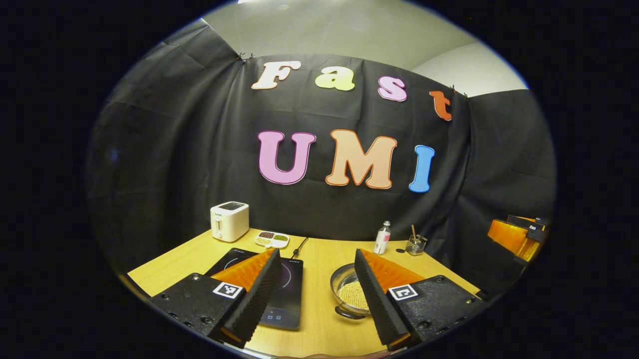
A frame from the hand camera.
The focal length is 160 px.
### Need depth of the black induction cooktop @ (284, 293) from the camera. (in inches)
I'd estimate 11.8 in.

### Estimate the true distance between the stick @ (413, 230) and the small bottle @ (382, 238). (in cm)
My estimate is 19.5 cm.

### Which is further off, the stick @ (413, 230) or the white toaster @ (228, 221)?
The farther one is the stick.

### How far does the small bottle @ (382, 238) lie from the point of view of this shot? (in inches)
It's 24.4 in away.

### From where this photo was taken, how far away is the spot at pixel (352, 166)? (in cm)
That's 73.8 cm.

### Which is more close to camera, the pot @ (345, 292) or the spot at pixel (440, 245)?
The pot @ (345, 292).

